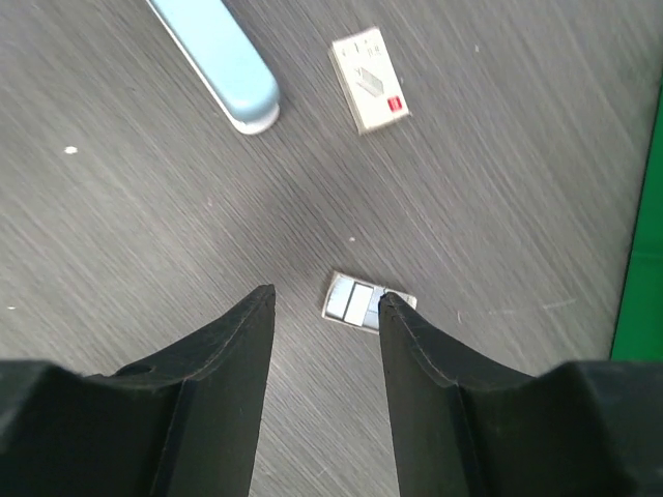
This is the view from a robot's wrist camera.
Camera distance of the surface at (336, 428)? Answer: Around 275 millimetres.
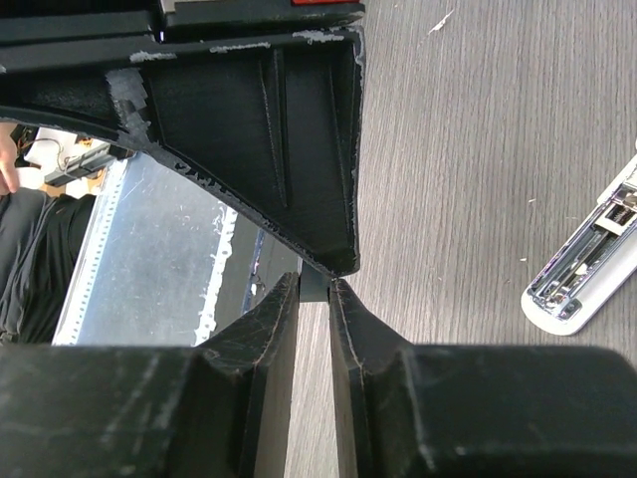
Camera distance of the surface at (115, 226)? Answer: Around 631 millimetres.
